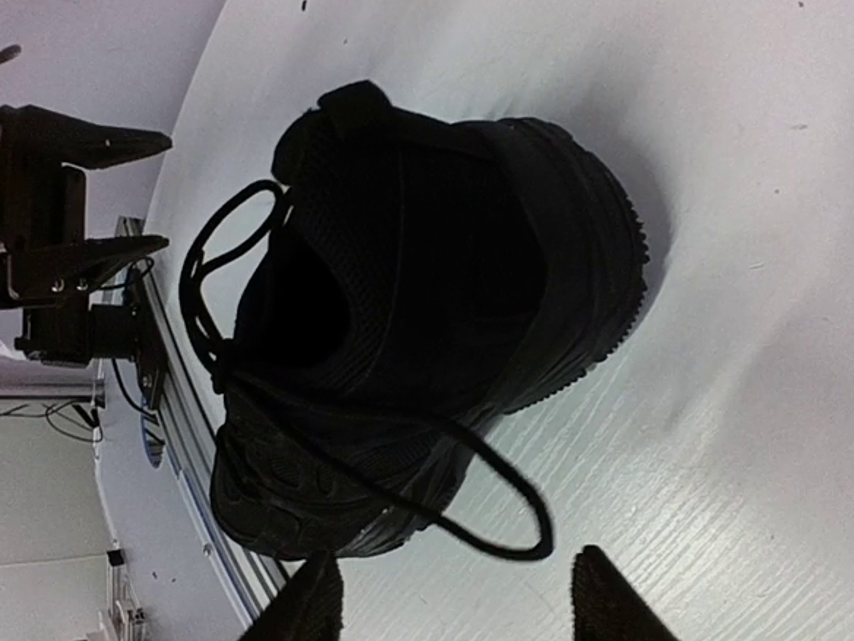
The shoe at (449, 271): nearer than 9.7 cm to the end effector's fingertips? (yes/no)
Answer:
Yes.
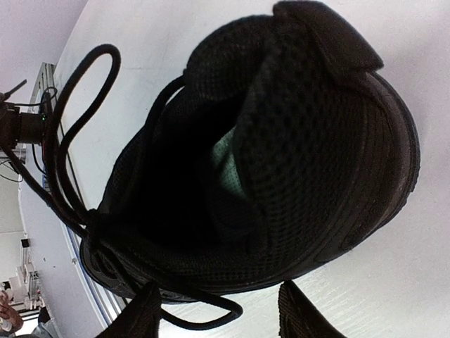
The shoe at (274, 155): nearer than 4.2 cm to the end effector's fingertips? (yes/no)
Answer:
No.
